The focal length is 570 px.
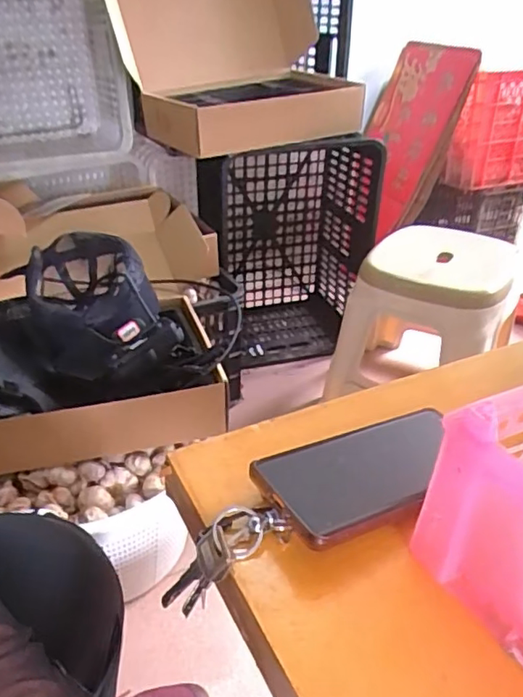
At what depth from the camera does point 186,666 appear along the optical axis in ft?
2.406

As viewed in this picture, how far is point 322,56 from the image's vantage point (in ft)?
4.826

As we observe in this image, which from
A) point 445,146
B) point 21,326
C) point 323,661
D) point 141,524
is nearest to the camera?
point 323,661

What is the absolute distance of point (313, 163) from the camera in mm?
1291

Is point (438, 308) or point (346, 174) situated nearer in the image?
point (438, 308)

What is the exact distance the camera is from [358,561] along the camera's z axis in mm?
329

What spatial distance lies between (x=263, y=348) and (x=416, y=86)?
89.3cm

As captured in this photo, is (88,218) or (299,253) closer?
(88,218)

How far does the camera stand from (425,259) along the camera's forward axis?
1.057 m

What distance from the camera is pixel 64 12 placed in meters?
1.160

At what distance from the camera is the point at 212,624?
0.772m

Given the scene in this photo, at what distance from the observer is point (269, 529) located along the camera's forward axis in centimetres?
33.3

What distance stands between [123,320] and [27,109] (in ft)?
2.603

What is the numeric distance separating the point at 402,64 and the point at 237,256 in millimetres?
715

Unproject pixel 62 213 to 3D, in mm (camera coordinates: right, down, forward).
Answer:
(-354, -237, 1022)

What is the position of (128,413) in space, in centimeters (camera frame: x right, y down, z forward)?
(-15.3, 7.6, 64.9)

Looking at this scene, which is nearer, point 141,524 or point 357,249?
point 141,524

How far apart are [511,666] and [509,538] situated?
67 millimetres

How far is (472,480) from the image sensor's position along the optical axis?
0.912ft

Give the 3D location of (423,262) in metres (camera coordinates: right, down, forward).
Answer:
(0.284, -0.147, 1.050)

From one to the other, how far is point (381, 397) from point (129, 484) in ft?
1.259

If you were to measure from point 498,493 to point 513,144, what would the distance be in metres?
1.556

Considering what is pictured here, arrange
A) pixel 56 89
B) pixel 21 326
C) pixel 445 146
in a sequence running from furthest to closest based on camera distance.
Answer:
pixel 445 146
pixel 56 89
pixel 21 326
